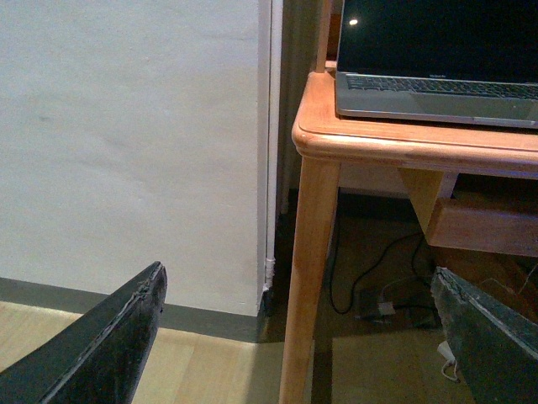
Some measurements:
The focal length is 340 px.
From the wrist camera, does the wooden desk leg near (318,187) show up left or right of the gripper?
right

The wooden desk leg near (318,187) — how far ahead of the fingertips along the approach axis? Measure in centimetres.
23.6 cm

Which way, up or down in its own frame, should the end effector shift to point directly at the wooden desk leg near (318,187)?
down

